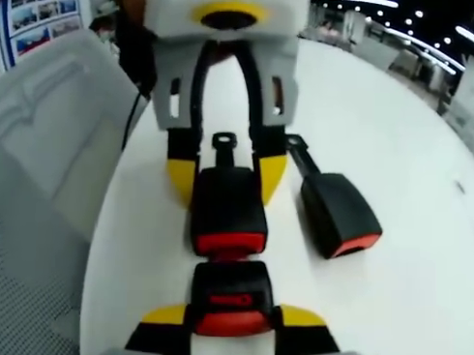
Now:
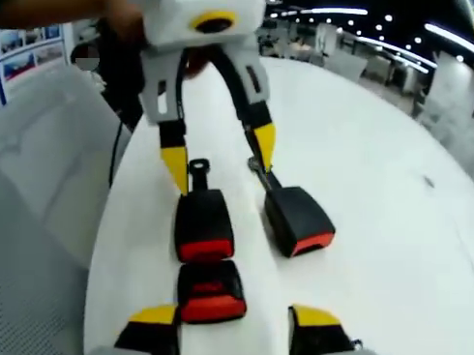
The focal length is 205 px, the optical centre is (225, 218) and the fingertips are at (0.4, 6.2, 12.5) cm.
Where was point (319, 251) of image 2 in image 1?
[361, 252]
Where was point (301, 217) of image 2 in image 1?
[346, 213]
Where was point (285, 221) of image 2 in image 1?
[330, 218]
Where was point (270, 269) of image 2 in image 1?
[306, 270]
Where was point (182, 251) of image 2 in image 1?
[199, 243]
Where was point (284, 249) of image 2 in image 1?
[324, 248]
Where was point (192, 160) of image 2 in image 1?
[216, 133]
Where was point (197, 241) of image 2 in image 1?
[219, 232]
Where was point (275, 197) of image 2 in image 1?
[316, 186]
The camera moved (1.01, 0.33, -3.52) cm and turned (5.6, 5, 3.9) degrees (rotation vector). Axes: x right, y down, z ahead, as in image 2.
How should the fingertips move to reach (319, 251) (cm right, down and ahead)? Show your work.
In image 1: (361, 252)
Lens distortion: too large to triangulate
Depth: about 18.6 cm
Right of the camera: about 9.3 cm
Down from the camera: about 3.2 cm
Offset = (right, down, depth) - fingertips = (9.3, 3.2, 18.6) - (0.4, 6.2, 12.5) = (8.9, -3.0, 6.1) cm
Between the fingers? no
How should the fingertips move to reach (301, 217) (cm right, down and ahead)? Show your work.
In image 1: (346, 213)
Lens distortion: too large to triangulate
Depth: about 17.5 cm
Right of the camera: about 6.8 cm
Down from the camera: about -0.1 cm
Offset = (right, down, depth) - fingertips = (6.8, -0.1, 17.5) - (0.4, 6.2, 12.5) = (6.4, -6.3, 5.0) cm
Between the fingers? no
